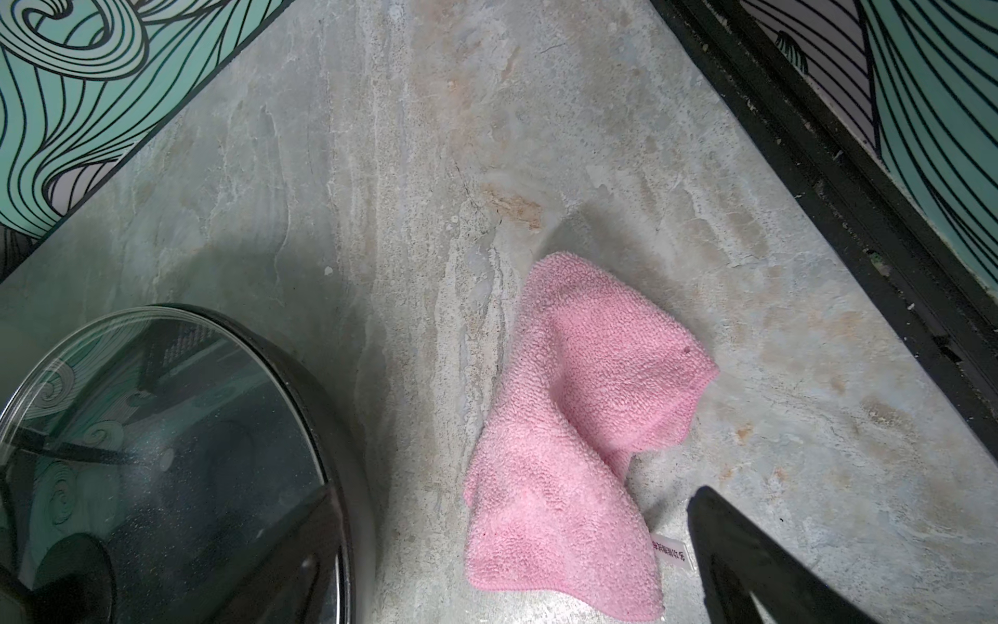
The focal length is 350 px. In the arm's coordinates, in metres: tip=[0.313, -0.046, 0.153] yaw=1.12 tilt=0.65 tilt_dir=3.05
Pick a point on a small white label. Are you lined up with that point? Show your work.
Small white label: at (670, 549)
Spot straight below the gripper: (556, 436)
Error right in the image ≈ 0.061 m
Error up in the image ≈ -0.069 m
Image right, in the arm's axes = (cos(yaw), sin(yaw)) = (cos(1.12), sin(1.12)) = (0.436, 0.900)
Image up, in the arm's axes = (-sin(yaw), cos(yaw)) = (-0.900, 0.436)
Move = error right × image right + error up × image up = 0.061 × (0.436, 0.900) + (-0.069) × (-0.900, 0.436) = (0.089, 0.025) m
Target = tip + move = (0.313, -0.046) + (0.089, 0.025) = (0.402, -0.021) m
Distance to move = √(0.089² + 0.025²) = 0.092 m
Lined up (within 0.02 m)? 0.092 ≥ 0.02, so no
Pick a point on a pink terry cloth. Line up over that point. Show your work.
Pink terry cloth: at (608, 373)
Spot straight below the gripper: (556, 436)
Error right in the image ≈ 0.028 m
Error up in the image ≈ 0.030 m
Image right, in the arm's axes = (cos(yaw), sin(yaw)) = (cos(1.12), sin(1.12)) = (0.436, 0.900)
Image up, in the arm's axes = (-sin(yaw), cos(yaw)) = (-0.900, 0.436)
Move = error right × image right + error up × image up = 0.028 × (0.436, 0.900) + 0.030 × (-0.900, 0.436) = (-0.015, 0.038) m
Target = tip + move = (0.313, -0.046) + (-0.015, 0.038) = (0.298, -0.008) m
Distance to move = √((-0.015)² + 0.038²) = 0.041 m
Lined up before moving (within 0.02 m)? 0.041 ≥ 0.02, so no
